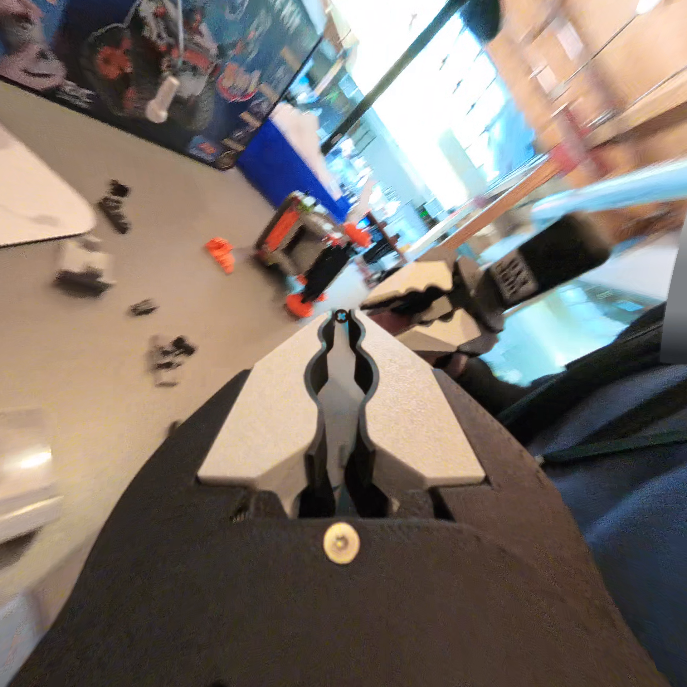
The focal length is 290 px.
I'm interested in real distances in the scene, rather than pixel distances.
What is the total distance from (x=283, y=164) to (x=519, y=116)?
15.678 feet

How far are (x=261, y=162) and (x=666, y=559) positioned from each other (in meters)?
0.683

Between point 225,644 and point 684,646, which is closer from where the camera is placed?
point 225,644

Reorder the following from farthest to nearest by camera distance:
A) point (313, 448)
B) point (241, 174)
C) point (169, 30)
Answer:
point (241, 174)
point (169, 30)
point (313, 448)

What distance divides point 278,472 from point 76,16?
14.69 inches

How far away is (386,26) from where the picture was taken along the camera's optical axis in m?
3.790

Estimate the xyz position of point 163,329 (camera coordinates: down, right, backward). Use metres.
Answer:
(-0.010, -0.130, -0.209)

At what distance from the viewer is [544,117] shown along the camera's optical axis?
3285 millimetres

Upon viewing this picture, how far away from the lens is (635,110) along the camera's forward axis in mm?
2500

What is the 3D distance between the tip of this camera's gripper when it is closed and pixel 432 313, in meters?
0.116

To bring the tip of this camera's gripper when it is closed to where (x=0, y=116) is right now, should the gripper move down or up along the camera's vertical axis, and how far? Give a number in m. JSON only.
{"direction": "up", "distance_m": 0.146}

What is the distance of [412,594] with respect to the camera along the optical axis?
43 millimetres

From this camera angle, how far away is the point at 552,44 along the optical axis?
9.676 feet

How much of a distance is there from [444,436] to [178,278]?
0.257 metres

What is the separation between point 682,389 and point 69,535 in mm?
409

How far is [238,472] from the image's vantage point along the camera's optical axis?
0.211ft

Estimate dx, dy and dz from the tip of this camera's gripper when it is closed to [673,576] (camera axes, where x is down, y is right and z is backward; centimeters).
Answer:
(14.9, 18.9, -1.3)

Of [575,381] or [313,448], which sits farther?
[575,381]

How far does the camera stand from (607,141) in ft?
10.281

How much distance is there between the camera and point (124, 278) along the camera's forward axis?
0.681 feet

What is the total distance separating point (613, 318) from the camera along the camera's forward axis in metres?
3.229

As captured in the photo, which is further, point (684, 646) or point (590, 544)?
point (590, 544)

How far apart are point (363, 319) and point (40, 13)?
1.097 ft

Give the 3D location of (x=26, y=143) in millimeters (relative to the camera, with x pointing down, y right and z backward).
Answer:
(-144, -228, -208)

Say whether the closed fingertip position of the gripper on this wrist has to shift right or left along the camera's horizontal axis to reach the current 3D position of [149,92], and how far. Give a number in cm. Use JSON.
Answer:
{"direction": "left", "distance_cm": 20.1}

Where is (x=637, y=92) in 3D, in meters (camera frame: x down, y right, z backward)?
(-2.340, 2.741, -2.688)

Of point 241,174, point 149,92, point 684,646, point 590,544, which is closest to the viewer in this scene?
point 684,646
